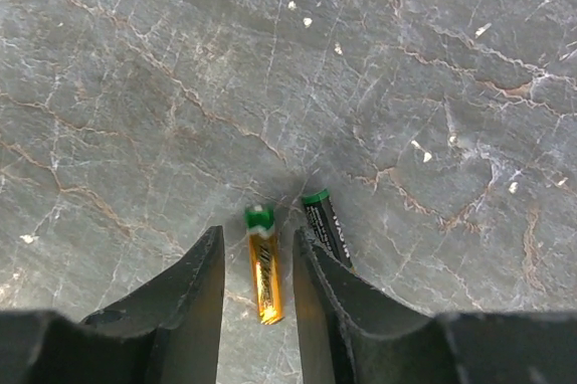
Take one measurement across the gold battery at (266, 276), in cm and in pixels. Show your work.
Physical size ≈ 4.4 cm
Opposite edges: (259, 206), (271, 322)
Size in pixels = √((271 − 259)² + (322 − 206)²) = 117 px
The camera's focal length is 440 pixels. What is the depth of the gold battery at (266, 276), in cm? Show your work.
Distance = focal length × physical size ÷ size in pixels = 440 × 4.4 ÷ 117 = 16.5 cm
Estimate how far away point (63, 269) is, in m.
0.170
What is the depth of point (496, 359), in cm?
3.2
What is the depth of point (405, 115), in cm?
14.6
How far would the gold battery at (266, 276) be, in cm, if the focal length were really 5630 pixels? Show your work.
Distance = focal length × physical size ÷ size in pixels = 5630 × 4.4 ÷ 117 = 211.7 cm
